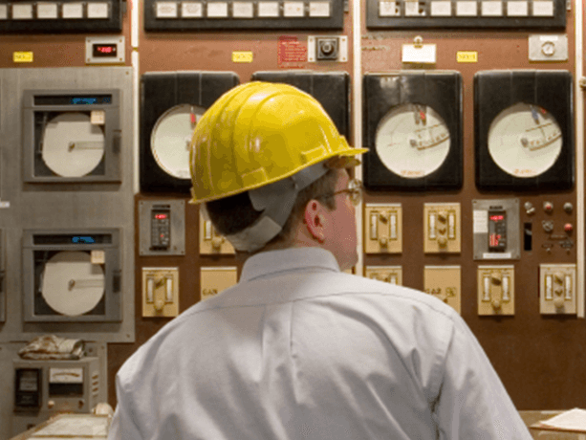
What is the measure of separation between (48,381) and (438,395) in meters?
3.22

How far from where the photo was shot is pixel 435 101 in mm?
3712

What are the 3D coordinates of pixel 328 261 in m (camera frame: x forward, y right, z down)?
(1.20, 0.05, 0.06)

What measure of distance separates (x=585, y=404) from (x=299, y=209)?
2886 millimetres

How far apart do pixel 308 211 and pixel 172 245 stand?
2787mm

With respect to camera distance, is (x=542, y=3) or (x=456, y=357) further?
(x=542, y=3)

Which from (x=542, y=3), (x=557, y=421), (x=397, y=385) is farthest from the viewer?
(x=542, y=3)

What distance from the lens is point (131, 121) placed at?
13.0ft

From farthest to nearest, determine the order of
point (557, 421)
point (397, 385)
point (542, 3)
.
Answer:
1. point (542, 3)
2. point (557, 421)
3. point (397, 385)

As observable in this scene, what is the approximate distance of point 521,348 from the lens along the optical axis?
146 inches

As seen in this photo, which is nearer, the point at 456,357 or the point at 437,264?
the point at 456,357

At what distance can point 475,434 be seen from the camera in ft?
3.40

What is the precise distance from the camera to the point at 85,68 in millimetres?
4016

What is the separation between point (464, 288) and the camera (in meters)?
3.74

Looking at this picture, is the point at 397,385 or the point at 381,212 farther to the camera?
the point at 381,212

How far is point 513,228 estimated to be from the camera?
368 cm

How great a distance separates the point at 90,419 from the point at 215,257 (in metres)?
1.32

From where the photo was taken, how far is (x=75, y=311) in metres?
4.04

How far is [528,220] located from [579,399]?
0.83 metres

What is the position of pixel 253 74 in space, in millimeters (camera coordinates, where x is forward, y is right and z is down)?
(3880, -166, -644)

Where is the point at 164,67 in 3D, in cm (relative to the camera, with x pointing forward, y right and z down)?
(398, -56, -68)

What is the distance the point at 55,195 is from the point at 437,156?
1708 millimetres

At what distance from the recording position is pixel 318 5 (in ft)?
12.5
